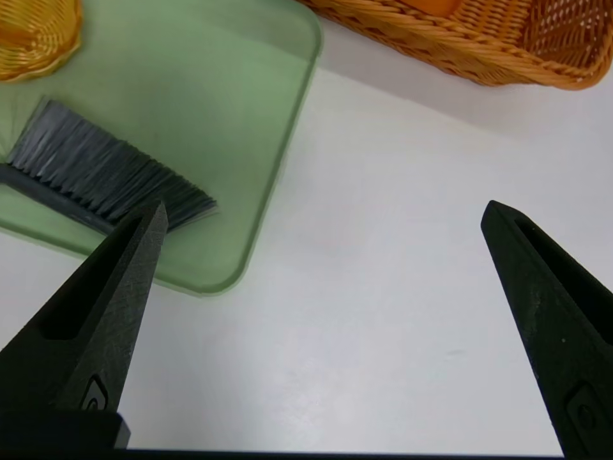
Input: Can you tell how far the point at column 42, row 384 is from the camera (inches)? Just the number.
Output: 2.4
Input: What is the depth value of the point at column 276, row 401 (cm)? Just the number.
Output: 34.0
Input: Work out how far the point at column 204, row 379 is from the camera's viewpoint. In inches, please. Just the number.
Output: 13.1
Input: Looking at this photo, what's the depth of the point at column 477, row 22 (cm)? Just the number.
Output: 39.8
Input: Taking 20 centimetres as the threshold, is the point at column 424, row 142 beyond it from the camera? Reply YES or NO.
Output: YES.
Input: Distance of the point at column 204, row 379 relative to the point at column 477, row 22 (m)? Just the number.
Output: 0.406
